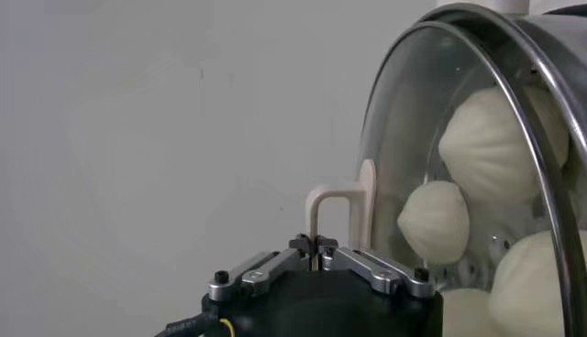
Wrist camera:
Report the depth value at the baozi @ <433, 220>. Around 25.7 centimeters.
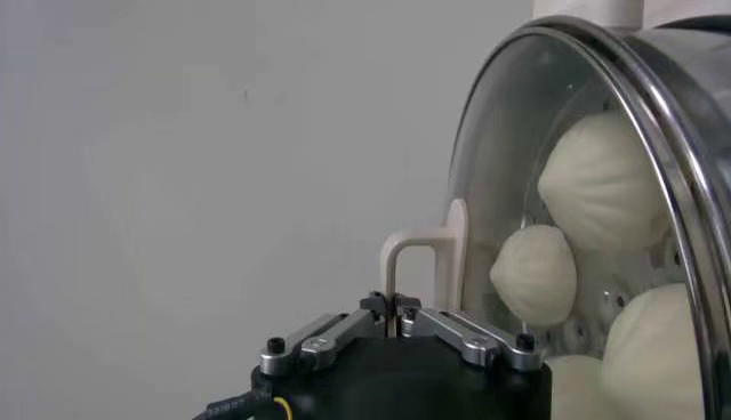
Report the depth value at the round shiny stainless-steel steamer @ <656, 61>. Around 13.7 centimeters.
